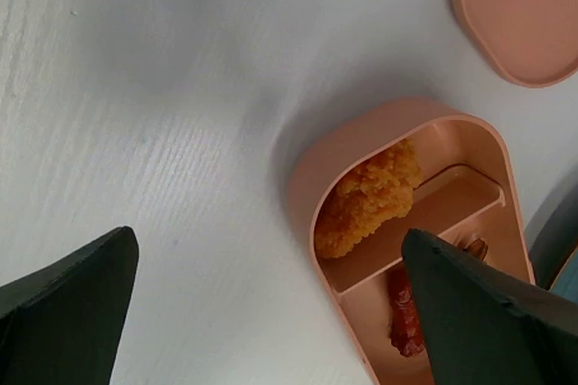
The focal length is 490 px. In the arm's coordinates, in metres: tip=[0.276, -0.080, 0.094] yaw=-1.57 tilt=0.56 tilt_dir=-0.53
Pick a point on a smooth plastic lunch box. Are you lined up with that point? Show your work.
Smooth plastic lunch box: pixel (379, 118)
Where the gripper would land: (217, 152)
Gap right in the image ≈ 0.071 m
Gap up in the image ≈ 0.016 m
Image right, in the arm's axes = (cos(yaw), sin(yaw)) = (cos(-1.57), sin(-1.57)) = (0.001, -1.000)
Image up, in the arm's axes = (-sin(yaw), cos(yaw)) = (1.000, 0.001)
Move = gap right × image right + gap up × image up = 0.071 × (0.001, -1.000) + 0.016 × (1.000, 0.001) = (0.016, -0.071) m
New position = tip + move = (0.276, -0.080) + (0.016, -0.071) = (0.292, -0.151) m
Distance to move = √(0.016² + (-0.071)²) = 0.073 m
Lined up (within 0.02 m)? 0.073 ≥ 0.02, so no
